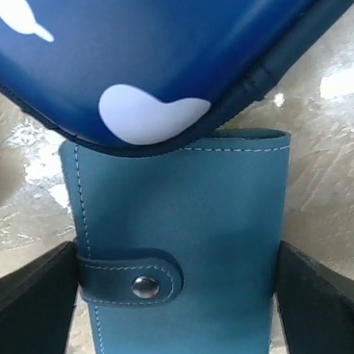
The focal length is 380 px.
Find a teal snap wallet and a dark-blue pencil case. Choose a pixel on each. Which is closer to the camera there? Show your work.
Teal snap wallet: at (192, 210), depth ≈ 11.5 cm
Dark-blue pencil case: at (155, 35), depth ≈ 8.1 cm
Compare the depths: 8.1 < 11.5
Closer to the camera: dark-blue pencil case
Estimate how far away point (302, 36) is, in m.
0.08
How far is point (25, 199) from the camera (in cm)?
15.1
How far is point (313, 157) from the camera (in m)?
0.13
